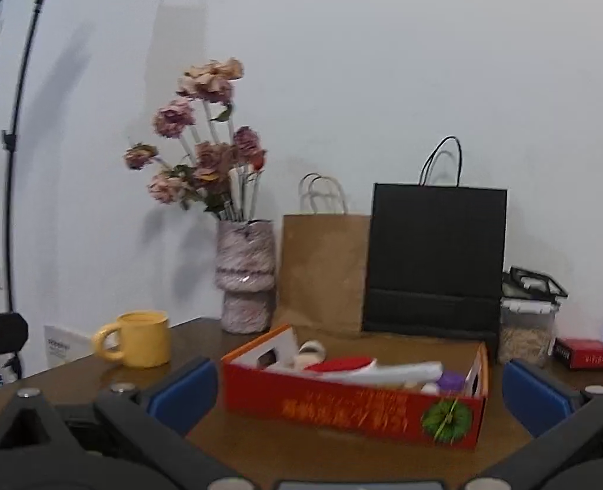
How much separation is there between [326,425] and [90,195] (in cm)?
111.2

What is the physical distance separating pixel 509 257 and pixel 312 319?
426 millimetres

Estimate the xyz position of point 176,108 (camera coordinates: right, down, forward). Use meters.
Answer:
(-0.249, -0.264, 0.804)

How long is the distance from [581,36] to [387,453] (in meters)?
0.894

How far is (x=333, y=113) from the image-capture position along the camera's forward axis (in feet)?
3.118

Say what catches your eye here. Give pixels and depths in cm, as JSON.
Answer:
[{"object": "yellow mug", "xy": [140, 338], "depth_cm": 68.9}, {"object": "box", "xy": [355, 405], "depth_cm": 48.5}]

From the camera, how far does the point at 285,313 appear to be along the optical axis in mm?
947

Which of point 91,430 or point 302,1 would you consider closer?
point 91,430

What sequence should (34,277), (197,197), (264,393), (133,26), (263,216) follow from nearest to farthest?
(264,393)
(197,197)
(263,216)
(133,26)
(34,277)

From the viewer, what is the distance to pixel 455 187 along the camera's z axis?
755 millimetres

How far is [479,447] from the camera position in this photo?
1.453 ft

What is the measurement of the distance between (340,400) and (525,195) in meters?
0.582

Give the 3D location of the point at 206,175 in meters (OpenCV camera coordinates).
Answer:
(-0.188, -0.135, 0.839)

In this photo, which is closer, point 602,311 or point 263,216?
point 602,311

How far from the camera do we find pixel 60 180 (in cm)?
133.9

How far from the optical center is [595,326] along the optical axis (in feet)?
2.456

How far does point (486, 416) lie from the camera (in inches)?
20.61

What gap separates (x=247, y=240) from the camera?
3.004 feet
